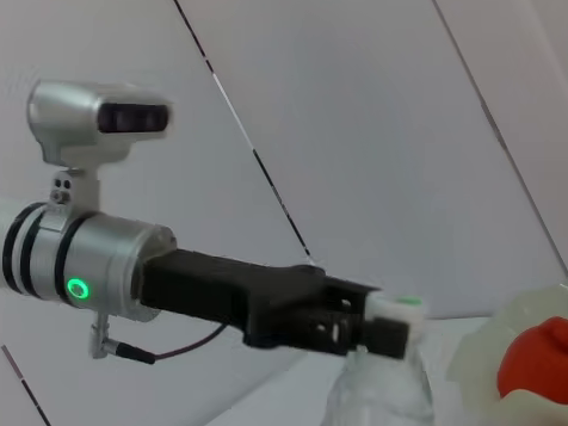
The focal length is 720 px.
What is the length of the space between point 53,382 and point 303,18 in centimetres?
52.9

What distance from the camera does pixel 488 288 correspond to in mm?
768

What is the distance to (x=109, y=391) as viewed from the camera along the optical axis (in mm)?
911

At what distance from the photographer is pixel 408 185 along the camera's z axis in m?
0.800

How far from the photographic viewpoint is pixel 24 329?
0.877m

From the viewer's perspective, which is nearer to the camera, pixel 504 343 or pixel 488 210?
pixel 504 343

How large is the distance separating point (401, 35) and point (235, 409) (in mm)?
504

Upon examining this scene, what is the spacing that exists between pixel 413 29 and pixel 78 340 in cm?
54.7

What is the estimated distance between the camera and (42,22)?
92.8 centimetres

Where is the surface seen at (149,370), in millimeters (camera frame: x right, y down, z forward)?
(-175, 205, 934)

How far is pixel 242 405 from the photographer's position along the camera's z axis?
36.31 inches

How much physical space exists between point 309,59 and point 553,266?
359mm

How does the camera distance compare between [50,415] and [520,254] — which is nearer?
[520,254]

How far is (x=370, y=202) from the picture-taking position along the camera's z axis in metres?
0.871

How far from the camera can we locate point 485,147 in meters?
0.690

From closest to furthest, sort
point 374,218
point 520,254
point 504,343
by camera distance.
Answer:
point 504,343 < point 520,254 < point 374,218

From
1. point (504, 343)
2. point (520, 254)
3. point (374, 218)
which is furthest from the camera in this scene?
point (374, 218)

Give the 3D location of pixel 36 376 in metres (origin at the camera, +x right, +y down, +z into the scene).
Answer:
(-0.301, 0.199, 0.876)

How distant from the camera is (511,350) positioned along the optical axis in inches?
19.53

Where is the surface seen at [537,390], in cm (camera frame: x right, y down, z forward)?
(16.1, 11.3, 46.0)

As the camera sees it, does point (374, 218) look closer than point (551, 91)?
No

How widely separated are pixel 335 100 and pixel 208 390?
0.419m

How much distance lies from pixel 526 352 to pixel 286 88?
52.1 centimetres
